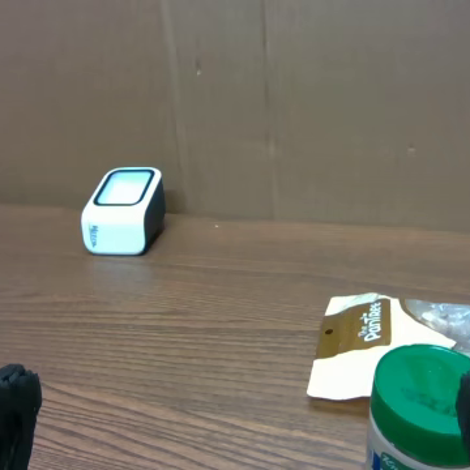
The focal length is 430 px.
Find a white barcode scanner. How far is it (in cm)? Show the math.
Location: (122, 221)
Edges: (84, 210), (165, 210)
Apparent span = 165 − 84 = 81 px
True span ≈ 11.3 cm
Distance from the camera = focal length × true span / apparent span = 430 × 11.3 / 81 = 60.0 cm
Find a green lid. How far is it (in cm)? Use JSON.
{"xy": [421, 370], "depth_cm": 23.6}
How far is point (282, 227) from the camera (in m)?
0.62
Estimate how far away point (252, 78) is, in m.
0.58
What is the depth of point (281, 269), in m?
0.51
